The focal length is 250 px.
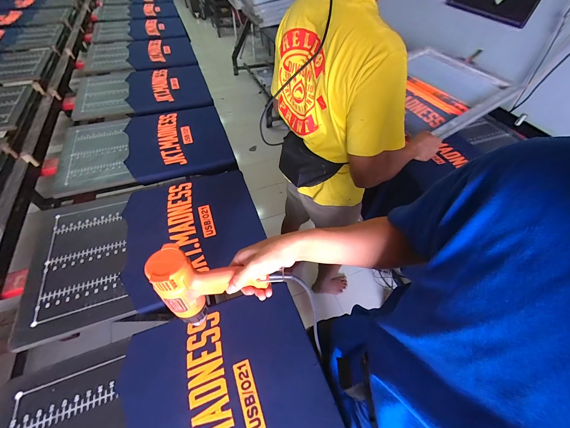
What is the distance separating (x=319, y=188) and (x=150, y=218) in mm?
545

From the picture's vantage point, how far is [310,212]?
100.1cm

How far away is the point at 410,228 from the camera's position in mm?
399

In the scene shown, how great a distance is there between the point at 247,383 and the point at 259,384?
2.5 centimetres

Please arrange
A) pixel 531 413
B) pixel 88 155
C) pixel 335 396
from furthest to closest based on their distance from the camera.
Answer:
pixel 88 155 → pixel 335 396 → pixel 531 413

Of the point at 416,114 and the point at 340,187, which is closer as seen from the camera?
the point at 340,187

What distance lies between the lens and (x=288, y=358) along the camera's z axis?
53.5 cm

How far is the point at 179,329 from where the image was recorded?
0.566 metres

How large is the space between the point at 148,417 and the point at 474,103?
4.690 ft

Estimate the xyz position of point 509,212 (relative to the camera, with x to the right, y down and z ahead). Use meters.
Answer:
(0.183, -0.001, 0.203)

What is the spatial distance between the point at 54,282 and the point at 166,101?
977 mm

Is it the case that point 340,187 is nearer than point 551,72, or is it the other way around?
point 340,187

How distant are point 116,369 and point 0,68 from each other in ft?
6.540

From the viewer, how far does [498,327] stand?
19.8 centimetres

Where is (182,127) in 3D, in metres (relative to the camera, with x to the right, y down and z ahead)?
(-0.451, -0.381, 1.089)

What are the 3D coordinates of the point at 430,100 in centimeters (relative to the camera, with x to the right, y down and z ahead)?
(61.9, -48.4, 105.5)

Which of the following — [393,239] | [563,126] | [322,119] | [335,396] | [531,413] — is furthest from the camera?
[563,126]

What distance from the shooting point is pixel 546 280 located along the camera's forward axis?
0.177m

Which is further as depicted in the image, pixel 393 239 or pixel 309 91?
pixel 309 91

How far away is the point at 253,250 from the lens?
39.1cm

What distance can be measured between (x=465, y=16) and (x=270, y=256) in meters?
1.621

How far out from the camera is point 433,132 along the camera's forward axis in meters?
0.885

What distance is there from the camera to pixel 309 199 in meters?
0.931
